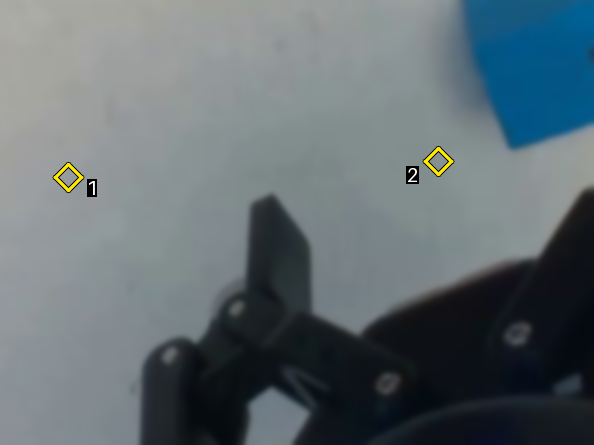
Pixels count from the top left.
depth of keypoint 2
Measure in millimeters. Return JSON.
{"answer_mm": 430}
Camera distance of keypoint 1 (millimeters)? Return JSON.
{"answer_mm": 448}
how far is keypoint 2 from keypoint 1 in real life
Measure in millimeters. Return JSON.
{"answer_mm": 169}
